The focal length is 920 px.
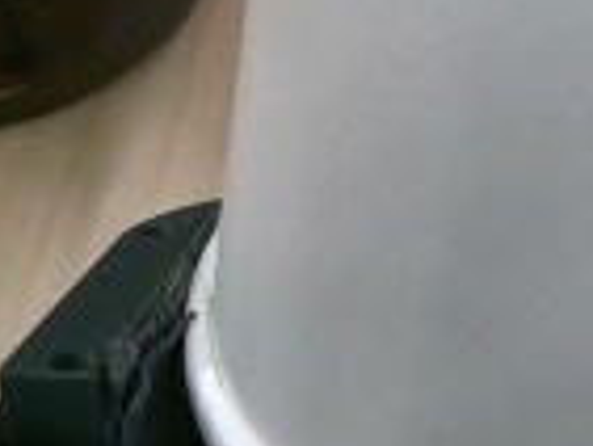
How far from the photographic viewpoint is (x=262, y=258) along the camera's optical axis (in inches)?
2.82

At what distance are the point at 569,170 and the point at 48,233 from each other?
15.9cm

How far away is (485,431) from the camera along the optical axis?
0.206ft

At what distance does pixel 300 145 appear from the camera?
6.5 centimetres

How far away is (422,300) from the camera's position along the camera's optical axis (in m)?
0.062

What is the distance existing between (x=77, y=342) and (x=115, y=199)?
0.127 metres

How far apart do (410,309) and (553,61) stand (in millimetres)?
20

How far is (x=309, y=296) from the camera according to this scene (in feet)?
0.224

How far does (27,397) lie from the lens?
7.4 centimetres

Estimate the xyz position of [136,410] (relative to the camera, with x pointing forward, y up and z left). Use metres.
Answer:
(0.077, -0.015, 0.013)

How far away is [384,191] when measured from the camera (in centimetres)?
6.1

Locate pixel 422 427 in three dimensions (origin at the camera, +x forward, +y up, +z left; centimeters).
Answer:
(6.5, -1.5, -0.9)

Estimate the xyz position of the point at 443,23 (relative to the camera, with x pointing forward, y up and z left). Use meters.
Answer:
(0.054, 0.012, -0.009)

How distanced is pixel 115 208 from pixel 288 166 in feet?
0.454

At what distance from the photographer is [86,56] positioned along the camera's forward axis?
203mm

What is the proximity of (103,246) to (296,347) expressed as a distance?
0.132m

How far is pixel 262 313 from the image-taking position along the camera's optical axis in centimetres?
7.3
